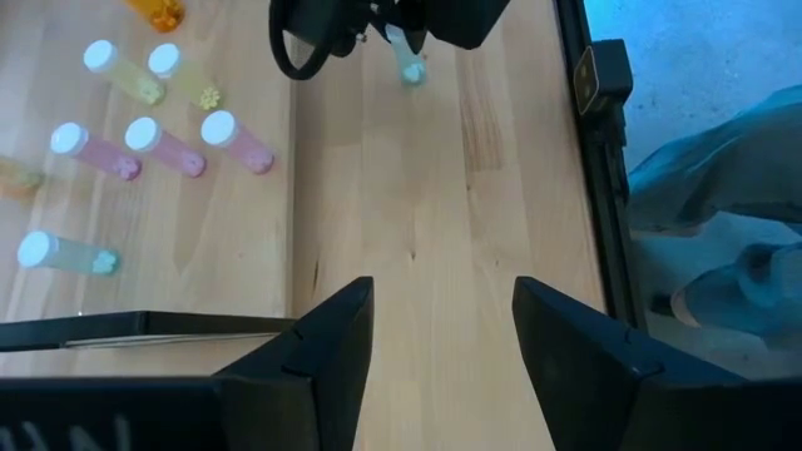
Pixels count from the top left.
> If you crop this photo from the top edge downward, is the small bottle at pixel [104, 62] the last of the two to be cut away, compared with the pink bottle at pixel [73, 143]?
No.
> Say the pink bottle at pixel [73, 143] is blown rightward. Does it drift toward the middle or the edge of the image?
The middle.
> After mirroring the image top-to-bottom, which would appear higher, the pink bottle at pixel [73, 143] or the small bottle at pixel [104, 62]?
The pink bottle.
